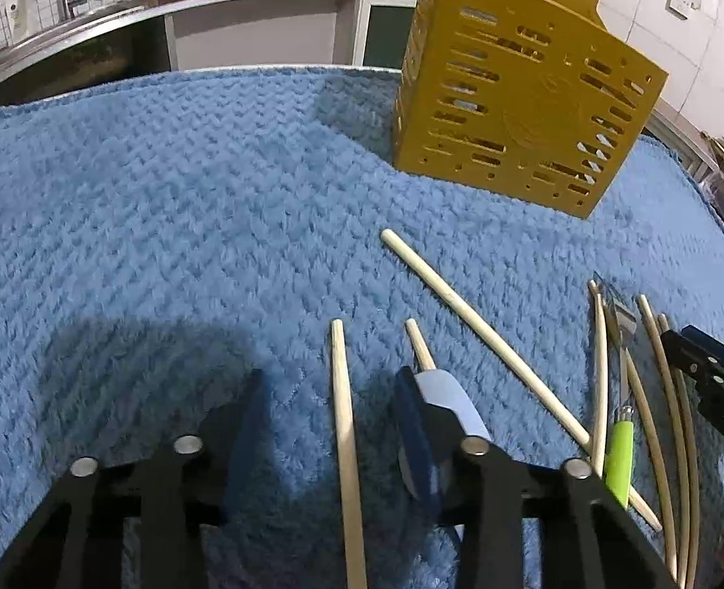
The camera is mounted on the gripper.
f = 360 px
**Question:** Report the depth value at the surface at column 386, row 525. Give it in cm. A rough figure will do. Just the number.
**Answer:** 10

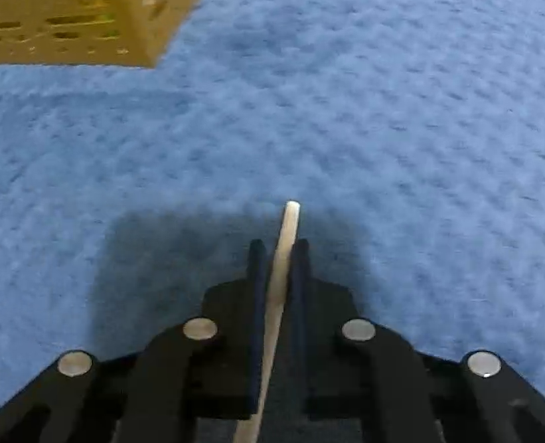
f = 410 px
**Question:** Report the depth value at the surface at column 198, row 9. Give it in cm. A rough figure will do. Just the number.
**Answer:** 22

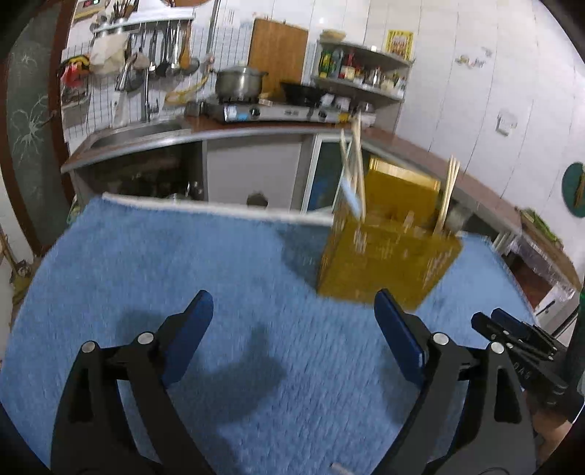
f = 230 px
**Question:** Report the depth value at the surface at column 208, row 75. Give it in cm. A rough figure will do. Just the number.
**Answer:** 104

